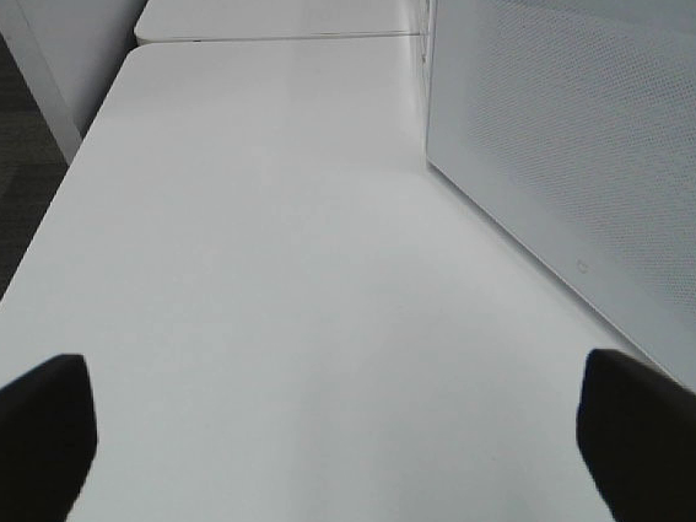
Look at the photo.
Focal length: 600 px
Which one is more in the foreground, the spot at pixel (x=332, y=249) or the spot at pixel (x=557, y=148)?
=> The spot at pixel (x=557, y=148).
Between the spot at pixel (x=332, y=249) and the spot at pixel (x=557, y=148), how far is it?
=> 7.5 inches.
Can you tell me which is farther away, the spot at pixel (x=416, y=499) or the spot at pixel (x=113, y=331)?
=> The spot at pixel (x=113, y=331).
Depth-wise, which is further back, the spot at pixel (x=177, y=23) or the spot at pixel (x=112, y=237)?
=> The spot at pixel (x=177, y=23).
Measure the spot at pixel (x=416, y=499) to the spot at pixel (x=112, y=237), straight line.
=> 13.0 inches.
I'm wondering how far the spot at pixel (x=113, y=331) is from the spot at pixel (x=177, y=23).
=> 18.1 inches.
